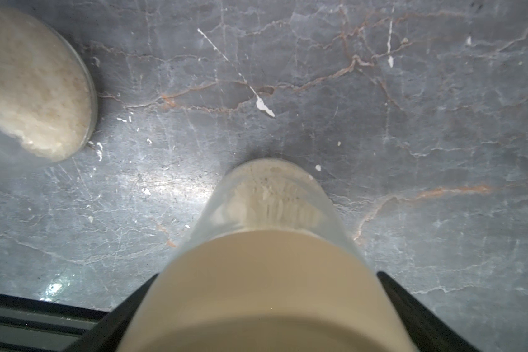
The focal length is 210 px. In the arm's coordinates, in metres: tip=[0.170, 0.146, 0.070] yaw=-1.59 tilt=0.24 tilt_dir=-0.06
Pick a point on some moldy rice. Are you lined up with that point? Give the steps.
Moldy rice: at (33, 85)
Going straight down, the gripper lands at: (271, 215)
Gap right in the image ≈ -0.117 m
Gap up in the image ≈ 0.083 m
Image right, in the arm's axes = (cos(yaw), sin(yaw)) = (cos(-1.59), sin(-1.59)) = (-0.019, -1.000)
Image up, in the arm's axes = (-sin(yaw), cos(yaw)) = (1.000, -0.019)
Move = gap right · image right + gap up · image up = -0.117 · (-0.019, -1.000) + 0.083 · (1.000, -0.019) = (0.085, 0.115) m
Goal = tip + move = (0.170, 0.146) + (0.085, 0.115) = (0.255, 0.261) m
Length of the move = √(0.085² + 0.115²) = 0.143 m
Lined up (within 0.02 m)? 0.143 ≥ 0.02, so no
